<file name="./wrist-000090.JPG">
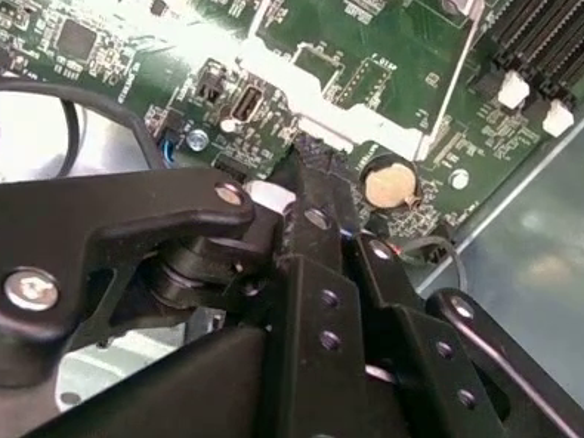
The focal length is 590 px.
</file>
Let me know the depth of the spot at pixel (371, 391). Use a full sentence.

Judging by eye, the spot at pixel (371, 391) is 8.9 cm from the camera.

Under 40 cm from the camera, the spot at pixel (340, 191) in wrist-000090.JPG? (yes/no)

yes

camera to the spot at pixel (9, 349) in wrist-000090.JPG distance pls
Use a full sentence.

The camera's distance to the spot at pixel (9, 349) in wrist-000090.JPG comes out to 6.3 cm.

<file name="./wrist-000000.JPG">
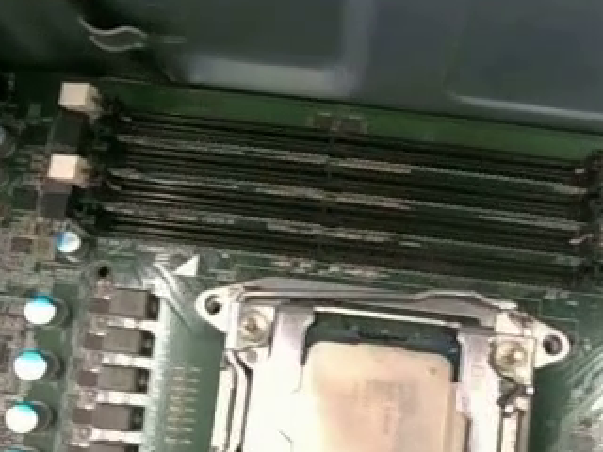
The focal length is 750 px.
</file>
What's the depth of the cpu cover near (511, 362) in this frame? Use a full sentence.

Seen from the camera, the cpu cover near (511, 362) lies at a depth of 19.5 cm.

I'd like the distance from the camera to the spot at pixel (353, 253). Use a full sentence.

The spot at pixel (353, 253) lies at roughly 20.8 cm from the camera.

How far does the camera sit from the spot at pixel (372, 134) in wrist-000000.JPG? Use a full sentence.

Relative to the camera, the spot at pixel (372, 134) in wrist-000000.JPG sits at a depth of 21.5 cm.

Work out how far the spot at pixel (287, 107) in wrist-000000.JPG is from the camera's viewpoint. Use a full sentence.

From where the picture was taken, the spot at pixel (287, 107) in wrist-000000.JPG is about 22.1 cm away.

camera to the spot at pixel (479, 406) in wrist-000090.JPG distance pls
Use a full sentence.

The camera is separated from the spot at pixel (479, 406) in wrist-000090.JPG by 8.6 cm.

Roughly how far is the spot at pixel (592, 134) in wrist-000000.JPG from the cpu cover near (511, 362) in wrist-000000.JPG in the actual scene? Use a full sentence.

distance from the spot at pixel (592, 134) in wrist-000000.JPG to the cpu cover near (511, 362) in wrist-000000.JPG is roughly 7.1 cm

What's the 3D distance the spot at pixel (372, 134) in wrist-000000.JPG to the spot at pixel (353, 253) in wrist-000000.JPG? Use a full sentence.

The Euclidean distance from the spot at pixel (372, 134) in wrist-000000.JPG to the spot at pixel (353, 253) in wrist-000000.JPG measures 3.4 cm.

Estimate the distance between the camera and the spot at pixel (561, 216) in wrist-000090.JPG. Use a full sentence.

Seen from the camera, the spot at pixel (561, 216) in wrist-000090.JPG lies at a depth of 20.2 cm.

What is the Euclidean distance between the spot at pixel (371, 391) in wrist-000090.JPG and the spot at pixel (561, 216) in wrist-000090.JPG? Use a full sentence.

The real-world distance between the spot at pixel (371, 391) in wrist-000090.JPG and the spot at pixel (561, 216) in wrist-000090.JPG is approximately 14.1 cm.

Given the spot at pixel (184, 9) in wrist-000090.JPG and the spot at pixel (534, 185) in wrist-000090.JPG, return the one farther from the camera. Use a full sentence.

Between the spot at pixel (184, 9) in wrist-000090.JPG and the spot at pixel (534, 185) in wrist-000090.JPG, the object deeper in the scene is the spot at pixel (534, 185) in wrist-000090.JPG.

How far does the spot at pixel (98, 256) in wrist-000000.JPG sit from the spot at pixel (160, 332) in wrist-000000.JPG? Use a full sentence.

The spot at pixel (160, 332) in wrist-000000.JPG and the spot at pixel (98, 256) in wrist-000000.JPG sit about 2.8 cm from each other.

